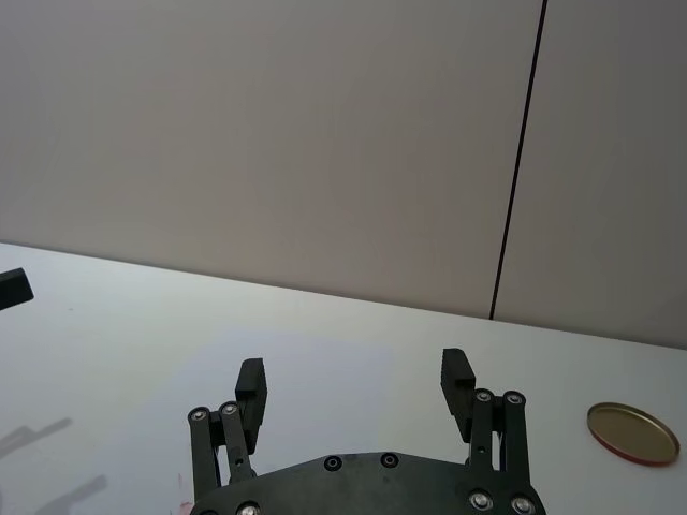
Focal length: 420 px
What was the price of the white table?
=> The price of the table cannot be determined from the photo.
Give the 3D distance separating the lid near (632, 433) and the surface at (156, 309). Use m.
=> Around 0.527 m.
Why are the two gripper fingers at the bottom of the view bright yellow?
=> They are black, not yellow.
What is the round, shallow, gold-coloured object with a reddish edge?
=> It appears to be a metal jar lid lying with its inner side facing up.
How far back is the surface at (49, 189) relative to the surface at (156, 309), as seen by the camera? Use m.
=> By about 0.118 m.
